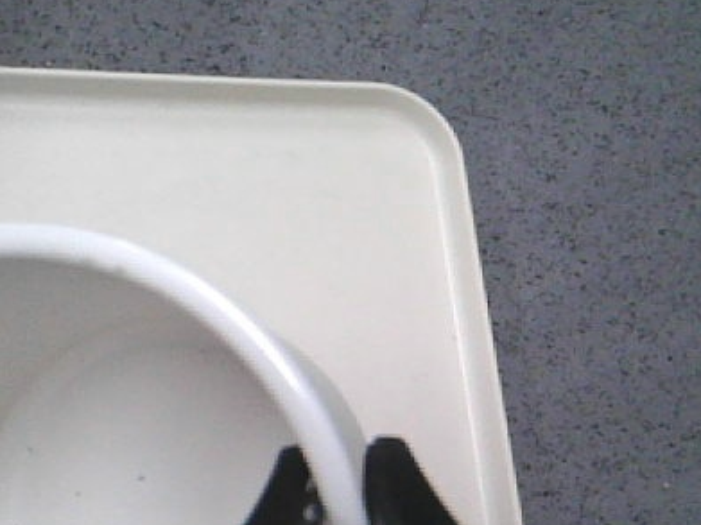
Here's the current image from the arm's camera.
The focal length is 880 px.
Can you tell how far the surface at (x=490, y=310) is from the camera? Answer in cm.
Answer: The depth is 35.8 centimetres.
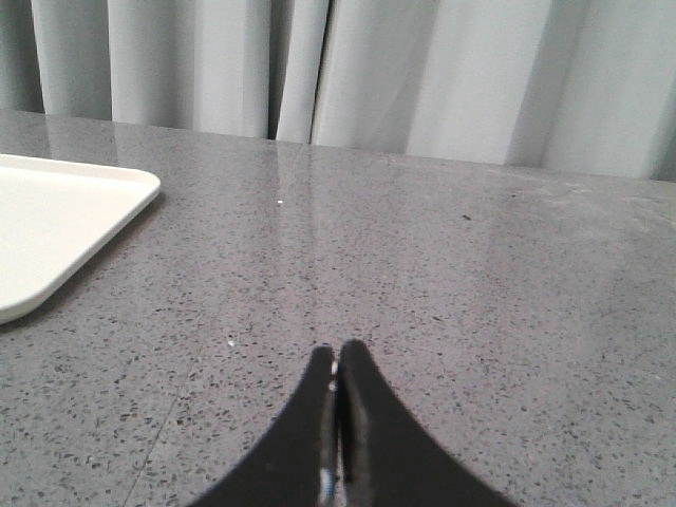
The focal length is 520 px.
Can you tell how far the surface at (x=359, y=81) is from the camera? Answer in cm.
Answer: The depth is 59.9 centimetres.
